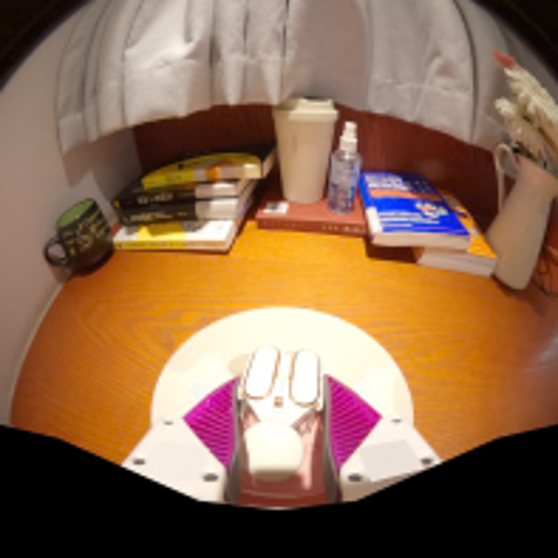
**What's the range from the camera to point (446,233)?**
264 mm

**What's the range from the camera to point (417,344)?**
222 mm

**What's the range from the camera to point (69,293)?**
285 mm

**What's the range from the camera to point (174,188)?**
332 mm

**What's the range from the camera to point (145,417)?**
174 mm

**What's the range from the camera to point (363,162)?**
419 mm

